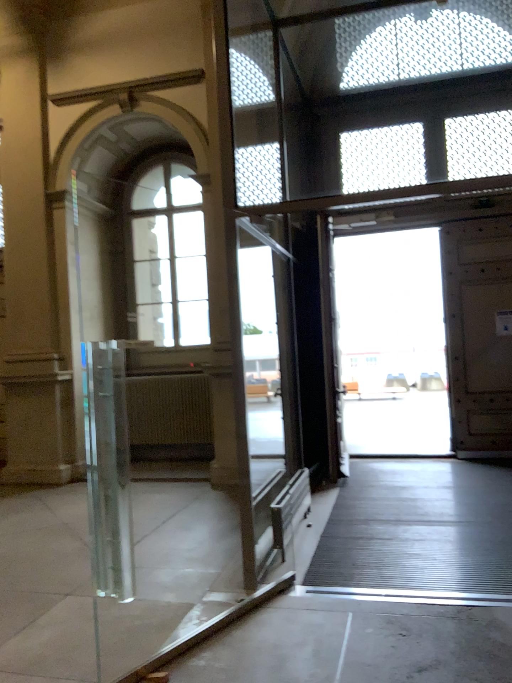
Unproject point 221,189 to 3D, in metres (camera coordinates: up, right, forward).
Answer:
(0.93, -0.22, 3.56)

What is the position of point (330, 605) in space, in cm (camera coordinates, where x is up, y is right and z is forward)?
(-148, 41, 318)

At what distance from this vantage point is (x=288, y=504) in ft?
16.0

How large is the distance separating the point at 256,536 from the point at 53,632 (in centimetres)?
163

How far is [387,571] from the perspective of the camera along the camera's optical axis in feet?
11.8

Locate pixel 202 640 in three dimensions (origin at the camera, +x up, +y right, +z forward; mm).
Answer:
(-1517, -274, 2889)

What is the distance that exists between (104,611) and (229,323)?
1.82m

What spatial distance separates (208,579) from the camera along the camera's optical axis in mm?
3631

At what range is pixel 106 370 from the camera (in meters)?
2.60

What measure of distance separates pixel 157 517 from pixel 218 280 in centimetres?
240

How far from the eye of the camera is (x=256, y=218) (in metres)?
3.61

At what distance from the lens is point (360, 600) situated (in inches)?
126

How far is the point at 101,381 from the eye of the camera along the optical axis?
103 inches

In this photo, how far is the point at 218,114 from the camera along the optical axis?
3561 mm

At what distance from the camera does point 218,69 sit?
11.7ft

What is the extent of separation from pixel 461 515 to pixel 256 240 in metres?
2.78

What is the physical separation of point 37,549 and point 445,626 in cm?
298
